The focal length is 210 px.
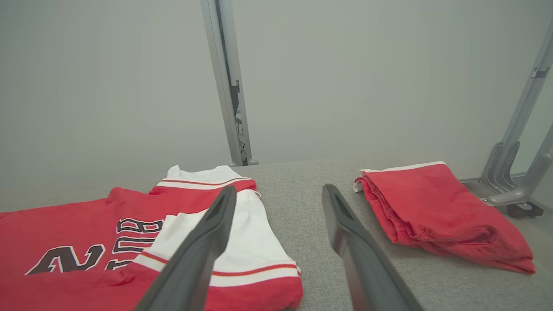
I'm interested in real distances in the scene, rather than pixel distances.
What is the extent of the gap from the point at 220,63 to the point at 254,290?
58.0cm

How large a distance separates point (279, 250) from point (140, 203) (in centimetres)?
22.4

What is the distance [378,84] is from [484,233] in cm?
54.1

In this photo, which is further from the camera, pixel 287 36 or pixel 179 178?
pixel 287 36

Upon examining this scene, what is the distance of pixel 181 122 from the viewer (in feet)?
2.14

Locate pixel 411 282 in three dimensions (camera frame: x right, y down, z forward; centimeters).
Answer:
(12.9, 12.3, 19.8)

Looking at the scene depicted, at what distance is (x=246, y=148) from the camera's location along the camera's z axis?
72.1 cm

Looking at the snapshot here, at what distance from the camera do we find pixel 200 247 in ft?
0.23

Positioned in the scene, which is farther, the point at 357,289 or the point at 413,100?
the point at 413,100

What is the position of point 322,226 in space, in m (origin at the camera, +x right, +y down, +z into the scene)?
(0.058, 0.090, 0.261)

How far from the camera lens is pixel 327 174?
378 millimetres

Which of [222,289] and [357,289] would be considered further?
[222,289]

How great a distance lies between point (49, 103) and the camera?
23.67 inches

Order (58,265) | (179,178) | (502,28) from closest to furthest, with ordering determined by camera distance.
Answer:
(58,265)
(179,178)
(502,28)

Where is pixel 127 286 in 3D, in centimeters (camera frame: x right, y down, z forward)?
(-14.2, 12.7, 19.7)

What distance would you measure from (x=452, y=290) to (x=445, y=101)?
67.3 cm

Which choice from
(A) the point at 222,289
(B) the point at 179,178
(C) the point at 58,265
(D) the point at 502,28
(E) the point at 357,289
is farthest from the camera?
(D) the point at 502,28

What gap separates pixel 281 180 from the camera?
36.7cm

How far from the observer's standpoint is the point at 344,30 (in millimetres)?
578

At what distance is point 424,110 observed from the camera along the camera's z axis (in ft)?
2.22

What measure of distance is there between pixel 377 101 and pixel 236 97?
43.9 cm

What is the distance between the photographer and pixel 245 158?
0.75 metres

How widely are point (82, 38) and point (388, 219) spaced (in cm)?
80.5
